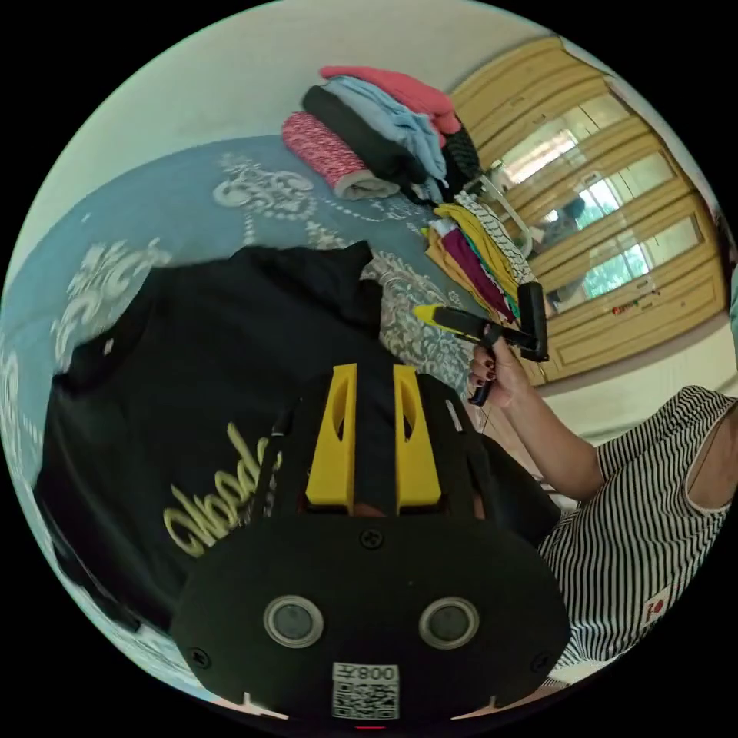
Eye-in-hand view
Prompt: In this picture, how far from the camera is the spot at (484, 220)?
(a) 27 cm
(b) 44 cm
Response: (b) 44 cm

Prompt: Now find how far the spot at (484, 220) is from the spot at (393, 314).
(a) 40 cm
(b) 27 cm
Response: (a) 40 cm

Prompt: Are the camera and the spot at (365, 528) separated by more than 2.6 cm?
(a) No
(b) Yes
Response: (b) Yes

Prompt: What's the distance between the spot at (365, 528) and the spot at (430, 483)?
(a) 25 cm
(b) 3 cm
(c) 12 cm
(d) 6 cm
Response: (b) 3 cm

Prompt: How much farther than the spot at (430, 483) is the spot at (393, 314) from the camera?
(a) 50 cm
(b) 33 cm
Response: (b) 33 cm

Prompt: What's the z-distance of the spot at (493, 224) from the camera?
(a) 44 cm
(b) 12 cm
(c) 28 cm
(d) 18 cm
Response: (a) 44 cm

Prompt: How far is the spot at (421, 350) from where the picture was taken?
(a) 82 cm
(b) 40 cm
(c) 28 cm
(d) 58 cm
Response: (b) 40 cm

